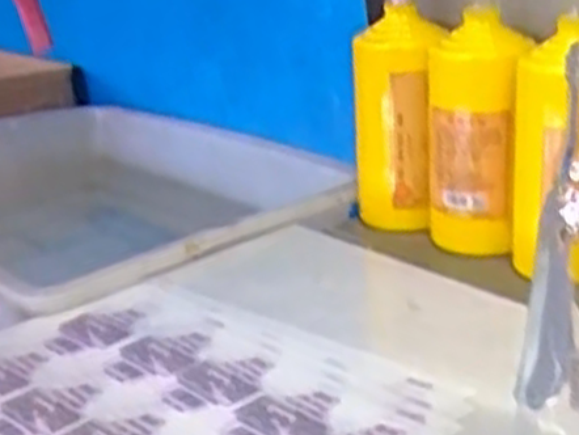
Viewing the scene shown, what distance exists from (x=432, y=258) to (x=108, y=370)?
334mm

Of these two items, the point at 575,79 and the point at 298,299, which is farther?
the point at 298,299

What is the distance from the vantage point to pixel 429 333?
68.0cm

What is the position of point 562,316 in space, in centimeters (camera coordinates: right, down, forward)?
(12.4, 4.5, 47.9)

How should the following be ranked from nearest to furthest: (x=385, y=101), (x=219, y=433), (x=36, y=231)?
(x=219, y=433)
(x=385, y=101)
(x=36, y=231)

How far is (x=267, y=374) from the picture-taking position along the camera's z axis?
0.626 meters

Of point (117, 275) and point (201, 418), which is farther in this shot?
point (117, 275)

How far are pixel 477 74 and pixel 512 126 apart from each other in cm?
4.9

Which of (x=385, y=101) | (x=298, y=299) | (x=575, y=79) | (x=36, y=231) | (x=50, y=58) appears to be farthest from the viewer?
(x=50, y=58)

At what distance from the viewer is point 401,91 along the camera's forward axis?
0.854 m

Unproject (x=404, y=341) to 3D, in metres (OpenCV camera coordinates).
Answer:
(0.075, 0.081, 0.678)

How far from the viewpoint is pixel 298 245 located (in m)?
0.842

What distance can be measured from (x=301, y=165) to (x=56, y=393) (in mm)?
580

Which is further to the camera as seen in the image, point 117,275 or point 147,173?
point 147,173

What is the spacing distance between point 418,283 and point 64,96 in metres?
0.776

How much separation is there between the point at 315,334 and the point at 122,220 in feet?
1.733

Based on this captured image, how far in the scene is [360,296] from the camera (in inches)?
29.33

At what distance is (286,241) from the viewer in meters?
0.849

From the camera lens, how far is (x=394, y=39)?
0.870m

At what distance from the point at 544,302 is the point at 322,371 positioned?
18.8 centimetres

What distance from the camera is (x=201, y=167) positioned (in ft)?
3.852

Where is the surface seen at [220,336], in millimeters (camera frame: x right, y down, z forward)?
(-46, 80, 688)

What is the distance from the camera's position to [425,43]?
2.778 ft
